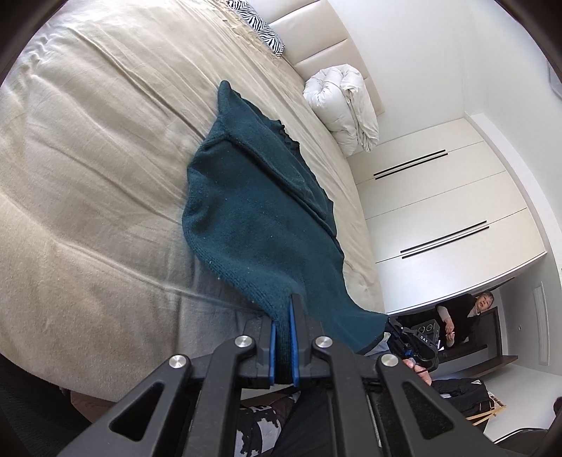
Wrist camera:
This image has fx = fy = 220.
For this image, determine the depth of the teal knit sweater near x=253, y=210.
The teal knit sweater near x=253, y=210 sits about 278 mm away.
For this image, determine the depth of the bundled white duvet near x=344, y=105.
The bundled white duvet near x=344, y=105 sits about 1210 mm away.
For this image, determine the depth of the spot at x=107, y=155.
The spot at x=107, y=155 sits about 118 mm away.
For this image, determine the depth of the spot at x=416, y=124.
The spot at x=416, y=124 sits about 2023 mm away.
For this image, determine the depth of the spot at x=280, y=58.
The spot at x=280, y=58 sits about 1166 mm away.
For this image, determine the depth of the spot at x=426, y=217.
The spot at x=426, y=217 sits about 1836 mm away.
